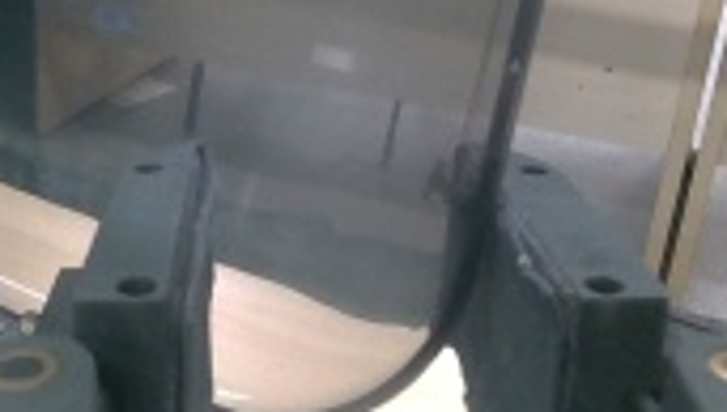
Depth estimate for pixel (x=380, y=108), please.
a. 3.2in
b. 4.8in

b.

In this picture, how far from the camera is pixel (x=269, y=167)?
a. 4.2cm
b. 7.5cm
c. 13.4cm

c.

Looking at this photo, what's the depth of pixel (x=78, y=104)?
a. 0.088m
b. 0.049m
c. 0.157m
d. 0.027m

c.

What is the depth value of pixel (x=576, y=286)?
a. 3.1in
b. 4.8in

a.

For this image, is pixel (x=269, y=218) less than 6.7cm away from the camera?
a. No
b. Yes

a.

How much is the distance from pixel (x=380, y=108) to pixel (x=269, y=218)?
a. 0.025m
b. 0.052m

a.

